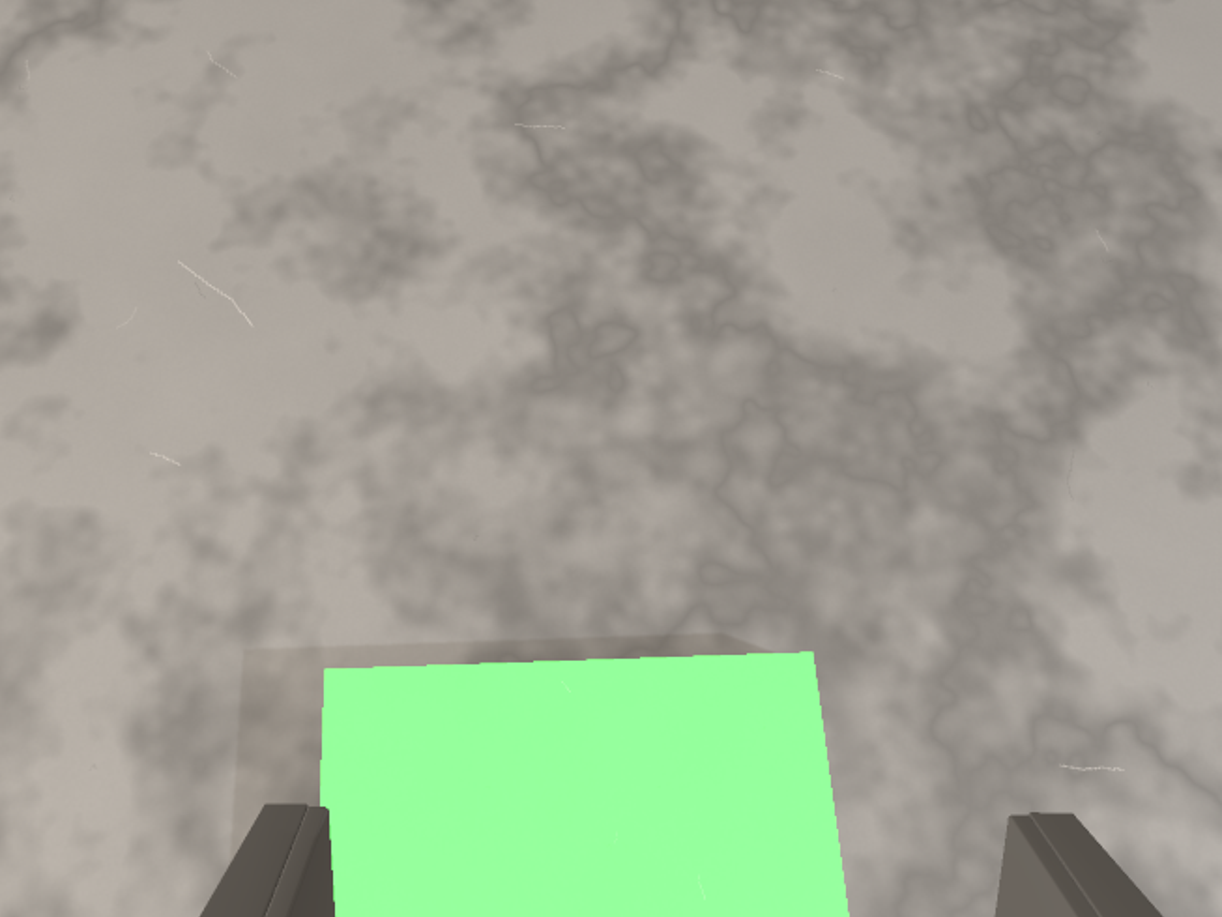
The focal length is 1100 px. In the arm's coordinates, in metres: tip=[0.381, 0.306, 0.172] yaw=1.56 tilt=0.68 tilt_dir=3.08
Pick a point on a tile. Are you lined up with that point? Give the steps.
Tile: at (582, 816)
Where the gripper would land if it went straight down: (601, 891)
Error right in the picture ≈ -0.003 m
Error up in the picture ≈ 0.011 m
Picture right, in the arm's axes = (cos(yaw), sin(yaw)) = (cos(1.56), sin(1.56)) = (0.011, 1.000)
Picture up, in the arm's axes = (-sin(yaw), cos(yaw)) = (-1.000, 0.011)
Move = error right × picture right + error up × picture up = -0.003 × (0.011, 1.000) + 0.011 × (-1.000, 0.011) = (-0.011, -0.003) m
Goal = tip + move = (0.381, 0.306) + (-0.011, -0.003) = (0.370, 0.303) m
Length of the move = √((-0.011)² + (-0.003)²) = 0.011 m
Lined up (within 0.02 m)? 0.011 < 0.02, so yes
